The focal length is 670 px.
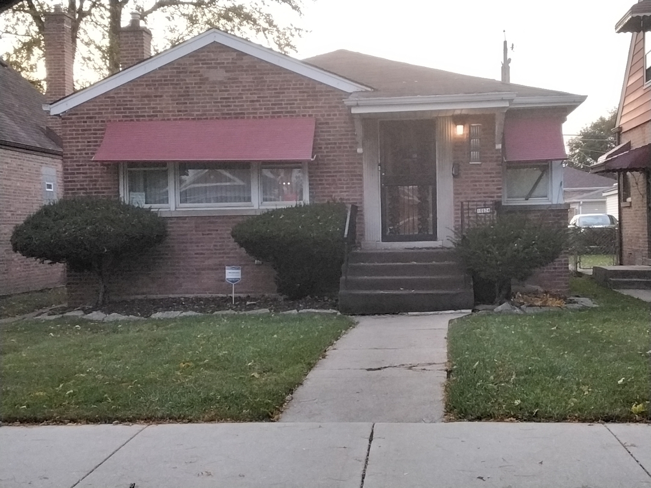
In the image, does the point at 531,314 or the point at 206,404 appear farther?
the point at 531,314

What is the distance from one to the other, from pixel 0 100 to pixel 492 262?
44.1 ft

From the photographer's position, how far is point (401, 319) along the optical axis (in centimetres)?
901

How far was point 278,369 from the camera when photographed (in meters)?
6.05

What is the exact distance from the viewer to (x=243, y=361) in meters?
6.31

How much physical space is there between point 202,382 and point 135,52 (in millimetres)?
9234

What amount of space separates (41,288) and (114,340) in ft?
31.6

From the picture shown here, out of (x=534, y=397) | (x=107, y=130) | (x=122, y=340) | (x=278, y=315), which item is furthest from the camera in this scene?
(x=107, y=130)

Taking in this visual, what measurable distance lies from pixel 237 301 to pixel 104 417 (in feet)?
19.9

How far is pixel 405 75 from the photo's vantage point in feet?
41.9

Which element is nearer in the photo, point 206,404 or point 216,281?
point 206,404

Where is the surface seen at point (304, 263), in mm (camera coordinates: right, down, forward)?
(-332, 304, 10328)

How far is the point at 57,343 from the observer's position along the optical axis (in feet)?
25.5

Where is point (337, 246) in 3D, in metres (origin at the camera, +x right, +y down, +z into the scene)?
(0.18, 0.03, 9.96)

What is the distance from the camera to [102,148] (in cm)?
1098

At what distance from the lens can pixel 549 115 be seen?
452 inches

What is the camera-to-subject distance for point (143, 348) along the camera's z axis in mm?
7180

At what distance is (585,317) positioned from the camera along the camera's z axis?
27.4 feet

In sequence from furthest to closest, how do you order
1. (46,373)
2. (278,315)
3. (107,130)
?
(107,130) → (278,315) → (46,373)

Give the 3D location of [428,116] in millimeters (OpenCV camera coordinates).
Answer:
(1754, -2164, 11312)

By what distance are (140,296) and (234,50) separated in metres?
4.54

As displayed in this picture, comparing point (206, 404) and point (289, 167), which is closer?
point (206, 404)

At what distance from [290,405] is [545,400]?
74.0 inches
